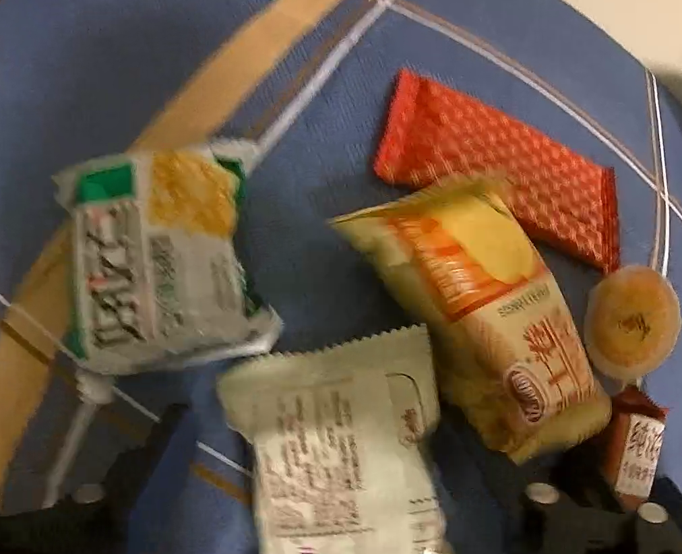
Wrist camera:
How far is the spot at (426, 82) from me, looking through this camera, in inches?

Around 6.5 inches

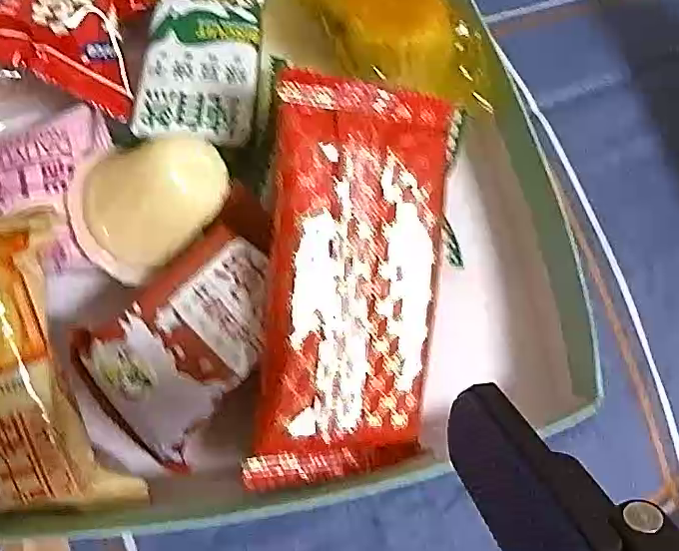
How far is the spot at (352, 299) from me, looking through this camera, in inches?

Around 7.1 inches

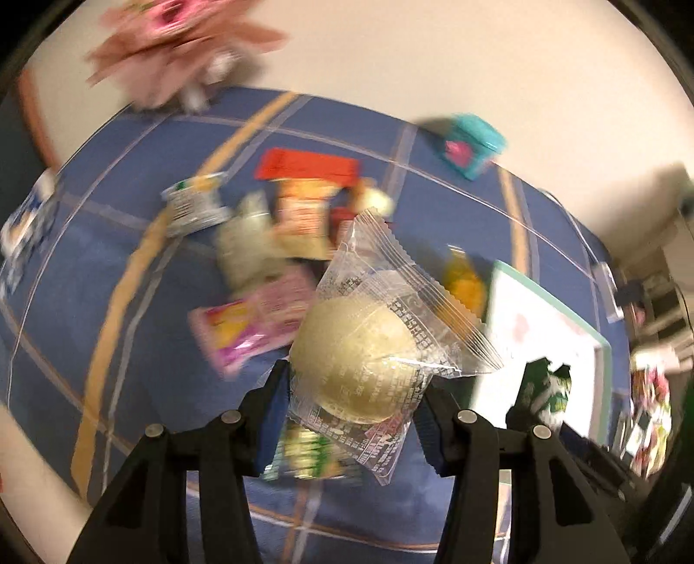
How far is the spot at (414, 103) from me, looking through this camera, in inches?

Around 14.3 inches

